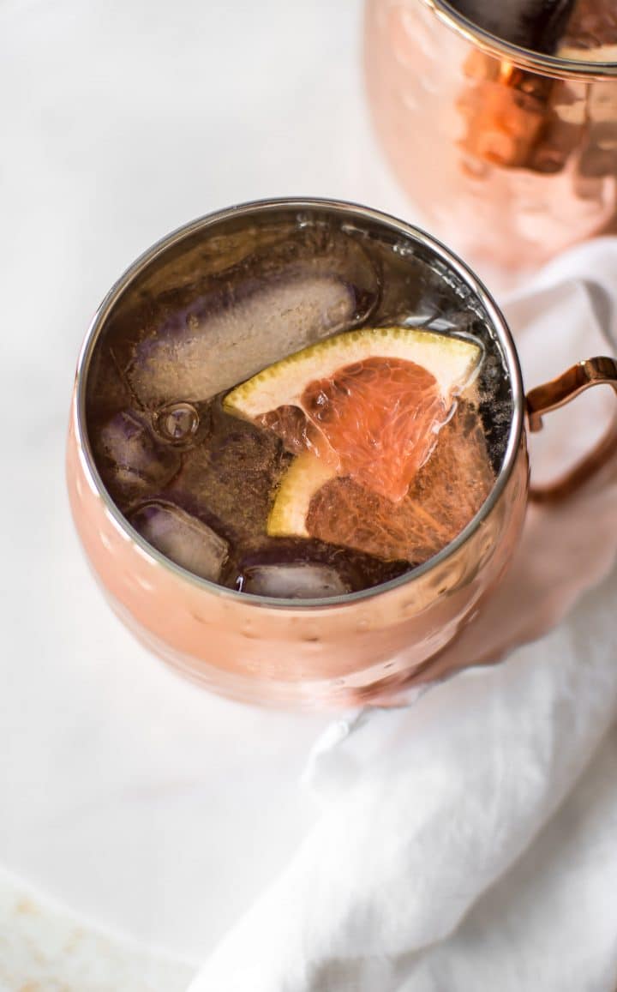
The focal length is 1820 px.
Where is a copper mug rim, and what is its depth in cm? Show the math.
Pixel: (304, 206)
Opposite edges: (74, 392), (523, 392)
Apparent span = 523 - 74 = 449 px
Physical span ≈ 8.4 cm
Distance = focal length × physical span / apparent span = 1820 × 8.4 / 449 = 34.0 cm
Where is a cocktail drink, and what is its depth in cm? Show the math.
Pixel: (301, 411)
Opposite edges: (89, 429), (509, 390)
Apparent span = √((509 - 89)² + (429 - 390)²) = 422 px
Physical span ≈ 7.9 cm
Distance = focal length × physical span / apparent span = 1820 × 7.9 / 422 = 34.1 cm
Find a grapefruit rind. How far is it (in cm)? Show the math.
Pixel: (348, 352)
Opposite edges: (227, 393), (479, 345)
Apparent span = √((479 - 227)² + (393 - 345)²) = 257 px
Physical span ≈ 4.9 cm
Distance = focal length × physical span / apparent span = 1820 × 4.9 / 257 = 34.7 cm
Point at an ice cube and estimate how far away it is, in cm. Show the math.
Pixel: (253, 321)
Opposite edges: (130, 382), (370, 261)
Apparent span = √((370 - 130)² + (382 - 261)²) = 269 px
Physical span ≈ 5.3 cm
Distance = focal length × physical span / apparent span = 1820 × 5.3 / 269 = 35.9 cm
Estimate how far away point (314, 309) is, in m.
0.359
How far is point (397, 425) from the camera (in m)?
0.343
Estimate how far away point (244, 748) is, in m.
0.377
